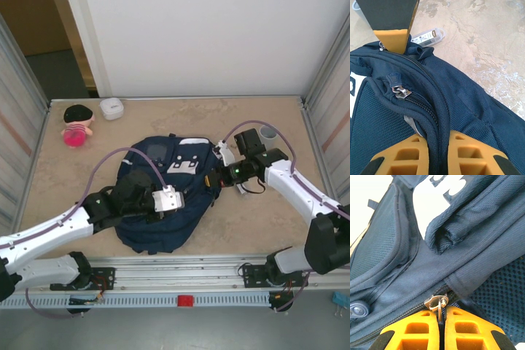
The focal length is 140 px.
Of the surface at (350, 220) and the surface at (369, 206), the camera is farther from the surface at (350, 220).
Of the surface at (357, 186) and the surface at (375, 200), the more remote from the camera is the surface at (357, 186).
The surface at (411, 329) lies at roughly 70 mm from the camera.
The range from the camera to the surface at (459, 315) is 78 mm.
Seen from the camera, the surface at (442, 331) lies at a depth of 75 mm.
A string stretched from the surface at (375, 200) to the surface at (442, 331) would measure 466 mm.
